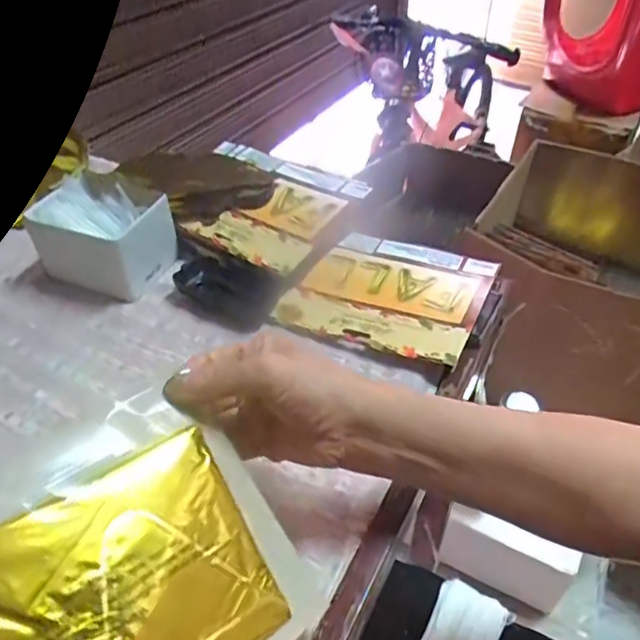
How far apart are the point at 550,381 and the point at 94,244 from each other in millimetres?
805

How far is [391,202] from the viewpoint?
1.531 meters

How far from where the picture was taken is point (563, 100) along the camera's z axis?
4.700 feet

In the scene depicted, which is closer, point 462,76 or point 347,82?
point 347,82

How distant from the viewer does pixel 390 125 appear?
1.520m

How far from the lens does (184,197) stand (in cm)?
61.7

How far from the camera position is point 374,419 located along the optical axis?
0.335 metres

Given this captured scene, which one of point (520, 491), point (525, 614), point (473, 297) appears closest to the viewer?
point (520, 491)

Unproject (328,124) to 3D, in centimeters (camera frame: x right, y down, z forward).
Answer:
(2.6, -59.6, 170.2)

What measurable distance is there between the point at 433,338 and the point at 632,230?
43.97 inches

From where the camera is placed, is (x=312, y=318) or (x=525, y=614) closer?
(x=312, y=318)

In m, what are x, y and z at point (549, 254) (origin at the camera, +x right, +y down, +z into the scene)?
(0.408, -0.117, 0.993)

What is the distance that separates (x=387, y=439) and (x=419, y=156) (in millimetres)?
1205

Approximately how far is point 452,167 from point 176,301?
1.043 m

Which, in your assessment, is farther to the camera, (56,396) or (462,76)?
(462,76)

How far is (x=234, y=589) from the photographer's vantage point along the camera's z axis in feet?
0.993

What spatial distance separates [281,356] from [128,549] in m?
0.134

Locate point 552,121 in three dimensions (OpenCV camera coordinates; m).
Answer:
(0.570, -0.487, 1.368)

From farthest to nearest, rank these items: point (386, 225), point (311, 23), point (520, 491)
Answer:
point (386, 225), point (311, 23), point (520, 491)

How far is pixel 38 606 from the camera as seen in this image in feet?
0.855

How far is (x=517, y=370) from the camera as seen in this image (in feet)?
3.372

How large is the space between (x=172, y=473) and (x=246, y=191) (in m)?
0.375

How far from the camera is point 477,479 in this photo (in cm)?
34.4
